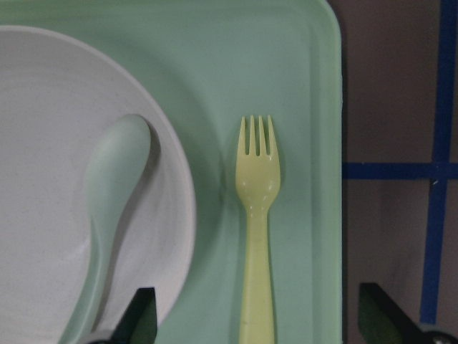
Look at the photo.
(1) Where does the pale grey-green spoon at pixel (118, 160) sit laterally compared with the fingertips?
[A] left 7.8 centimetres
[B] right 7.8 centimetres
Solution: [A]
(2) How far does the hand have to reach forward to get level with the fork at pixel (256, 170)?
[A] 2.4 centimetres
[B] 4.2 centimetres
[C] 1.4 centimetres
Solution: [B]
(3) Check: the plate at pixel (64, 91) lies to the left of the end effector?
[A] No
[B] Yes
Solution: [B]
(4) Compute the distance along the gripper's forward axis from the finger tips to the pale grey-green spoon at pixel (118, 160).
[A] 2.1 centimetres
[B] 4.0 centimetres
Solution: [B]
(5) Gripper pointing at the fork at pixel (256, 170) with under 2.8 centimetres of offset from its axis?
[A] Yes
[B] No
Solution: [B]
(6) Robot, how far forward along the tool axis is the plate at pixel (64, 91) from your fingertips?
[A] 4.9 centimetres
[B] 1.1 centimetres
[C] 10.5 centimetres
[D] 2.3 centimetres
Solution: [A]
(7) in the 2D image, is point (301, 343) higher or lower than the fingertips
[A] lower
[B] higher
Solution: [A]
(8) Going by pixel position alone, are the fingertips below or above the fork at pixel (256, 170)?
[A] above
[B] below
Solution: [B]
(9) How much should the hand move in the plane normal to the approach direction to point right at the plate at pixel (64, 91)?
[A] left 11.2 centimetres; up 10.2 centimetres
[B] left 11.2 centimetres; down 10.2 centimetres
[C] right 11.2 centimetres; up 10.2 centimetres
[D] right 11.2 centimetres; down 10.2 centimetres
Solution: [A]
